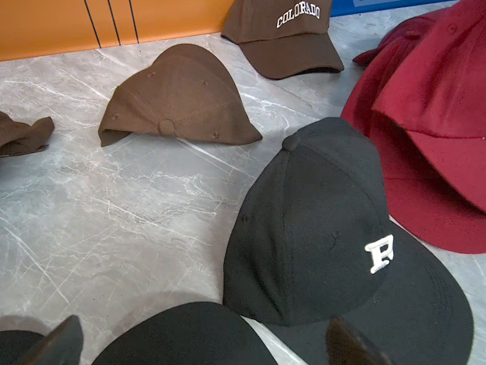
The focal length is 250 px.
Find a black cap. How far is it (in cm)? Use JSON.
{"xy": [320, 259], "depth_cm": 19.2}
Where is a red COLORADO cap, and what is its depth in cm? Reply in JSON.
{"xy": [469, 94], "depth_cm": 21.8}
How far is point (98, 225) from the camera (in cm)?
28.2
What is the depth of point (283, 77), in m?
0.394
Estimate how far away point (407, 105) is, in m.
0.242
